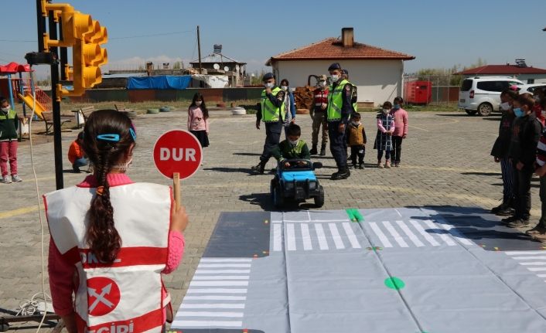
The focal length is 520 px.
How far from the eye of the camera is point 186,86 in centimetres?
4728

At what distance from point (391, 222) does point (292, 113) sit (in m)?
5.94

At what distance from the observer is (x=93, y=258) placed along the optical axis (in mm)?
2115

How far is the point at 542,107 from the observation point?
21.8 ft

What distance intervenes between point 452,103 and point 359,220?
3471 cm

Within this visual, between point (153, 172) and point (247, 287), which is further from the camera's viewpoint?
point (153, 172)

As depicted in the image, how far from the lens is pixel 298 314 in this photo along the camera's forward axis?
174 inches

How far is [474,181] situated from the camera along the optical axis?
10.3 meters

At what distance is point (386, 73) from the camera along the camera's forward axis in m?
38.4

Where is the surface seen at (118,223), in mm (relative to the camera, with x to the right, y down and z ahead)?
(-618, 229, 2098)

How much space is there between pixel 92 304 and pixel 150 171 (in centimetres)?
1013

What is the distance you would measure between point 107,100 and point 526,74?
39.7 meters

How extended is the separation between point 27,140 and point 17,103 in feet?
72.6

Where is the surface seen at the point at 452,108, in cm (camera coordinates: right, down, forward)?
(1207, -391, 3534)

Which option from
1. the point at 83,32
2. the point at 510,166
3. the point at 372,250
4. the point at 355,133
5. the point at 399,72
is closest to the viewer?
the point at 83,32

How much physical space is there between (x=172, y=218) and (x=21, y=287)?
3758 mm

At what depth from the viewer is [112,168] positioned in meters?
2.18

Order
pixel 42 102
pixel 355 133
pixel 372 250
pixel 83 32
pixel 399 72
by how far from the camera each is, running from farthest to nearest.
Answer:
pixel 399 72, pixel 42 102, pixel 355 133, pixel 372 250, pixel 83 32

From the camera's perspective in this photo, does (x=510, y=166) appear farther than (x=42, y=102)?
No

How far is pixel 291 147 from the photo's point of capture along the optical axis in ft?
27.6

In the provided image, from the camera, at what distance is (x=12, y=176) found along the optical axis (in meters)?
10.9

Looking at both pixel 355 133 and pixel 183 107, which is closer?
pixel 355 133

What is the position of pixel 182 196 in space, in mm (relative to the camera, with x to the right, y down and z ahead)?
(-1605, 537, 9336)
